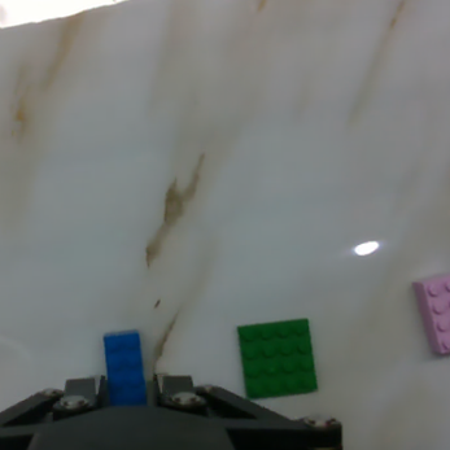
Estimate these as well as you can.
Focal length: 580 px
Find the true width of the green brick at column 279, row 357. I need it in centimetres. about 3.1 centimetres
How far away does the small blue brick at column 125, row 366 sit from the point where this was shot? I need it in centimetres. about 25.3 centimetres
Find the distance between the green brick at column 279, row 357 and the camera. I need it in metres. about 0.263 metres
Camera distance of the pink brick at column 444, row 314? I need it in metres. about 0.260 metres
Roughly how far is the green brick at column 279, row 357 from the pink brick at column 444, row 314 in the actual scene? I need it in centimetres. about 7.5 centimetres
